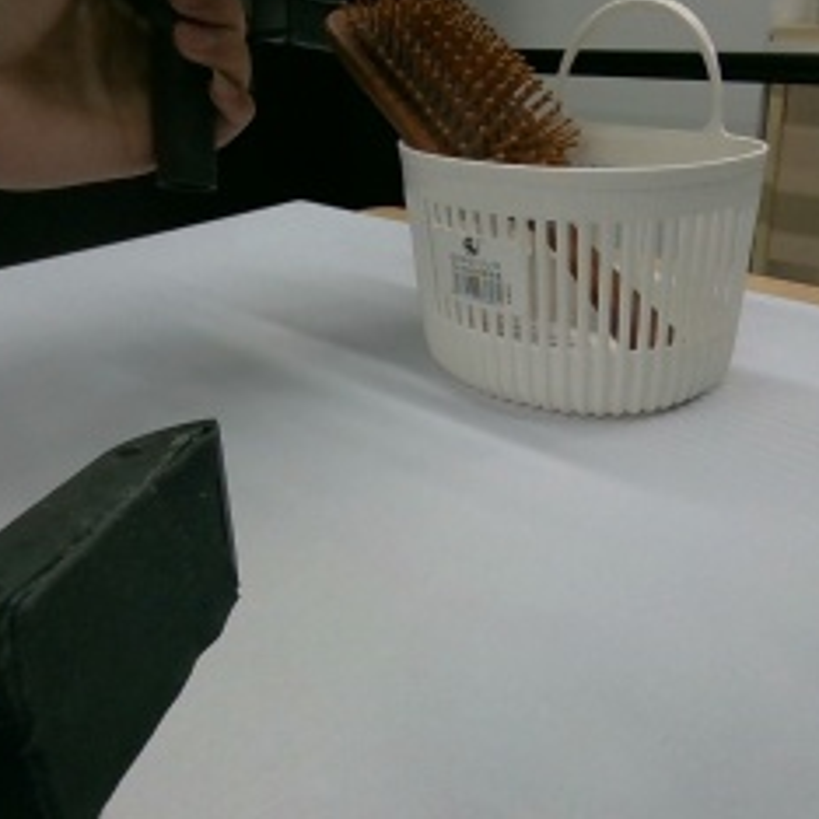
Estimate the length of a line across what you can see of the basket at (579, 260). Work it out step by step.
Real size ~ 14.3 cm
Opposite edges: (414, 234), (761, 188)
Size in the image = sqrt((761 - 414)**2 + (234 - 188)**2) = 350 px
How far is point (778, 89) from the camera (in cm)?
137.2
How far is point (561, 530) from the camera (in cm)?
24.9
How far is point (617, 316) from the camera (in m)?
0.293
